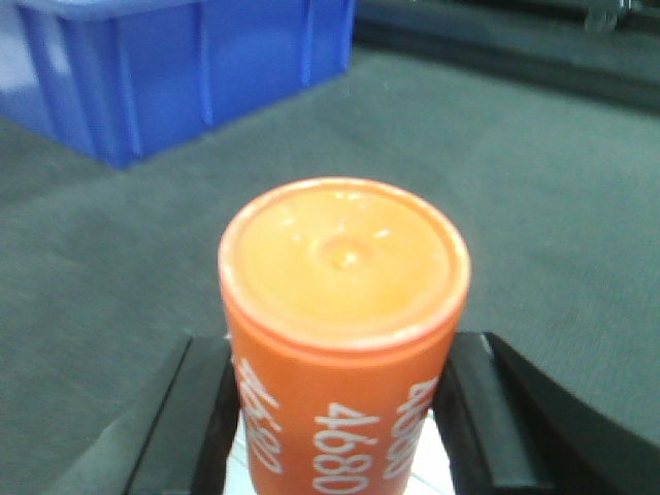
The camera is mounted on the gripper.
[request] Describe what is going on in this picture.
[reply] An orange cylinder with pale printed numbers is at the center, between two dark gripper fingers. Part of a blue plastic container is at the upper left. Behind them is a plain, dark surface.
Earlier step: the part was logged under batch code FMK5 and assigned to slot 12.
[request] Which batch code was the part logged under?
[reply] FMK5
[request] Camera distance of the orange capacitor at (345, 278)? (in centimetres)
[reply] 8.4 cm.
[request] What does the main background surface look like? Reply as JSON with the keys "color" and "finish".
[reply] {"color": "dark grey-green", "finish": "matte"}
[request] For my depth test, please say which of the spot at pixel (563, 289) and the spot at pixel (136, 186) is the farther object.
[reply] The spot at pixel (136, 186).
[request] How much farther from the viewer is the spot at pixel (443, 128) than the spot at pixel (281, 213)? (in centimetres)
[reply] 56.0 cm.
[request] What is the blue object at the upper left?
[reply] A plastic bin or tray
